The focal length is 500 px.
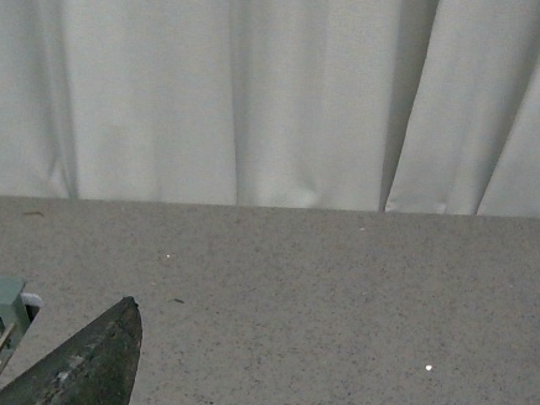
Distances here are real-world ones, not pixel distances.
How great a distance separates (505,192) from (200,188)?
39.9 cm

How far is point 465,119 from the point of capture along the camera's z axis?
58.1cm

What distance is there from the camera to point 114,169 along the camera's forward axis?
0.65 meters

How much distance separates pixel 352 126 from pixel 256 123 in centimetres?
11.6

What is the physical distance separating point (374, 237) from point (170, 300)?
0.838 feet

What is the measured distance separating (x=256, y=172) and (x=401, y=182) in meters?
0.19

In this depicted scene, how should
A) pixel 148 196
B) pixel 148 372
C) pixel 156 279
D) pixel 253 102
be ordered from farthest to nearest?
pixel 148 196 > pixel 253 102 > pixel 156 279 > pixel 148 372

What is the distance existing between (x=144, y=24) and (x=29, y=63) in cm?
15.5

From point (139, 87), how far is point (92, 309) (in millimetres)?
259

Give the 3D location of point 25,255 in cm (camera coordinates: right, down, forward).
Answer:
(-27.1, 6.0, 55.9)

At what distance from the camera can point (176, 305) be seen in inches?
19.38

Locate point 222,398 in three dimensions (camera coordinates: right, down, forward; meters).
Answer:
(-0.039, 0.160, 0.398)

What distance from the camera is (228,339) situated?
452 mm

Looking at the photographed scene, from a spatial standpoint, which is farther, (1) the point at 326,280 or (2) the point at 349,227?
(2) the point at 349,227

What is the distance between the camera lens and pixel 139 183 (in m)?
0.66

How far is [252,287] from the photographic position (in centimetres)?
51.6

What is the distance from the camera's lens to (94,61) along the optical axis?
57.5cm

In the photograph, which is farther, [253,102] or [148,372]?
[253,102]

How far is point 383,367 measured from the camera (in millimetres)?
428

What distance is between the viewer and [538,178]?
24.18 inches

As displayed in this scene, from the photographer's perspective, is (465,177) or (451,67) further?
(465,177)

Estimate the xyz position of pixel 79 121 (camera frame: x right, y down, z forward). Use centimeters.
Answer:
(-22.9, -9.7, 61.5)

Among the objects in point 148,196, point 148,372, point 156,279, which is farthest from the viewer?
point 148,196
